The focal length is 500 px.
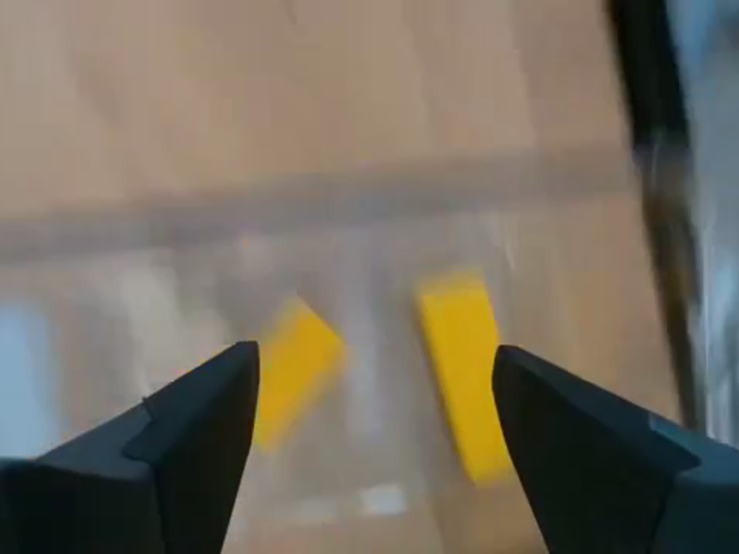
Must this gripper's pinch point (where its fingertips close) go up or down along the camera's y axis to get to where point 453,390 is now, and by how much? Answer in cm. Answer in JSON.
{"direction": "down", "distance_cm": 3.3}

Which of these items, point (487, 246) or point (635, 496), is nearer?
point (635, 496)

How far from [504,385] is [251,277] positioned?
0.489ft

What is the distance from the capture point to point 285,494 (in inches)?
9.18

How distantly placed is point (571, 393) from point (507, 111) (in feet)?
0.625

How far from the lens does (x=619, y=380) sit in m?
0.266

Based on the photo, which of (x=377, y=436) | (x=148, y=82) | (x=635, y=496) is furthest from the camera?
(x=377, y=436)

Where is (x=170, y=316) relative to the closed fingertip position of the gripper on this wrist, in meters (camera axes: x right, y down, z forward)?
(-0.090, -0.003, 0.106)

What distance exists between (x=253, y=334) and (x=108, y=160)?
9.9 centimetres

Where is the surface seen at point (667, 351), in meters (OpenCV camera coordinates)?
(0.154, 0.039, 0.272)

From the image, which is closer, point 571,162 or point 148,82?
point 148,82

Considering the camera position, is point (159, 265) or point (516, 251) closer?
point (159, 265)

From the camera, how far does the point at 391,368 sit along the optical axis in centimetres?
23.9

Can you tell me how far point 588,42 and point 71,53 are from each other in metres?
0.236

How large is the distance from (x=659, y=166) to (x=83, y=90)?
273mm

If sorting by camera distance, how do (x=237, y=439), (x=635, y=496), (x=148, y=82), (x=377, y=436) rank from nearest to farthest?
(x=635, y=496) < (x=237, y=439) < (x=148, y=82) < (x=377, y=436)

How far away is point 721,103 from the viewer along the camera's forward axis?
0.265 m

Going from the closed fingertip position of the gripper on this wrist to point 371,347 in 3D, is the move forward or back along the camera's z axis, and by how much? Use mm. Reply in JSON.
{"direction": "forward", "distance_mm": 126}

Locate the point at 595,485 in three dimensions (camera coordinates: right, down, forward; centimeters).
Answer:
(3.1, 2.9, 7.2)

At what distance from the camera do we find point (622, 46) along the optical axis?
25.1 centimetres

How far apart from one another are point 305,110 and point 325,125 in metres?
0.011

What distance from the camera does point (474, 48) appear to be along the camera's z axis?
0.236 meters

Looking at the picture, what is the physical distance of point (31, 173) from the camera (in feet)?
0.655

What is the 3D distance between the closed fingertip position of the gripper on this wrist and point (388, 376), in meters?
0.132

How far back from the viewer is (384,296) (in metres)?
0.236

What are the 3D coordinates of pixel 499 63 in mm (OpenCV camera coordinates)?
(60, -100, 239)

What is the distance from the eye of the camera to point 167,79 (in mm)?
209
